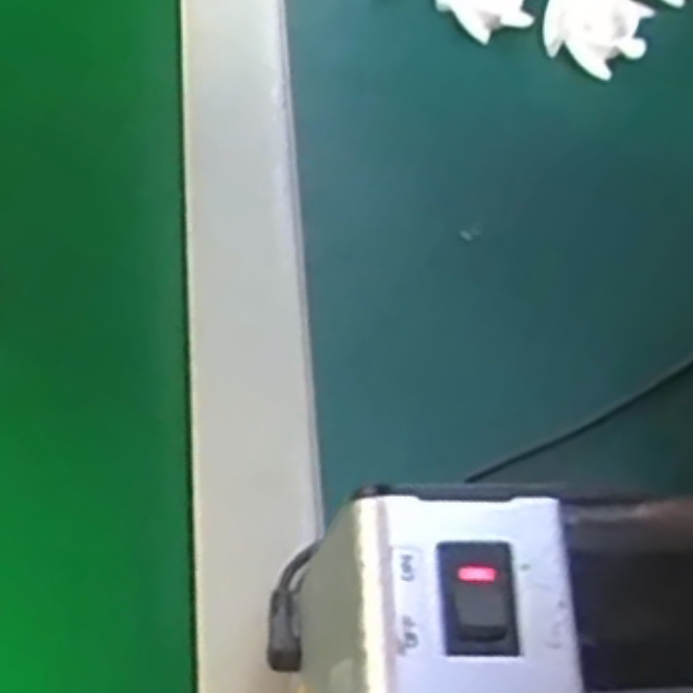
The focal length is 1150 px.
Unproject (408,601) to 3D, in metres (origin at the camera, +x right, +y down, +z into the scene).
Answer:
(0.012, 0.048, 0.229)

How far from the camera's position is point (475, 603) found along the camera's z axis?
0.754ft

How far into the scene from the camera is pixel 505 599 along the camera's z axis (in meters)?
0.231

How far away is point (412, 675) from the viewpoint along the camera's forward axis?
0.739 ft

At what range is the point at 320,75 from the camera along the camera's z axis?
0.446m

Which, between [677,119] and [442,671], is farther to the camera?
[677,119]

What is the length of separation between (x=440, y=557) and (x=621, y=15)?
0.964 ft

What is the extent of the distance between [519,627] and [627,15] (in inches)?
11.84

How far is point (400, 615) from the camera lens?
0.748 feet

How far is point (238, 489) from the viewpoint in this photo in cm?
42.9

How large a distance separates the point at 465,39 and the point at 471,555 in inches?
10.80

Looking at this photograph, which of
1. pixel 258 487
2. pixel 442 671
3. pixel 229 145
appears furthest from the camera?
pixel 229 145

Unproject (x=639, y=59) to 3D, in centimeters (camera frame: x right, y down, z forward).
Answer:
(11.6, -11.4, 45.3)

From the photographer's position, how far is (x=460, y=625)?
22.8 cm

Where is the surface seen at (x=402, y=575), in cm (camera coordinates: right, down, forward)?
(1.1, 4.4, 23.1)

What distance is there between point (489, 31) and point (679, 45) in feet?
0.251

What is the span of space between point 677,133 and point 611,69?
37mm

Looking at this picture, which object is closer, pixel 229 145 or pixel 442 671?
pixel 442 671

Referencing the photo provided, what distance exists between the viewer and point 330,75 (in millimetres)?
447

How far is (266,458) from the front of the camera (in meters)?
0.420

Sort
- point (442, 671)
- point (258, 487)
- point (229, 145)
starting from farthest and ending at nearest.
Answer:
point (229, 145) > point (258, 487) > point (442, 671)

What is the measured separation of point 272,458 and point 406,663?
196 millimetres
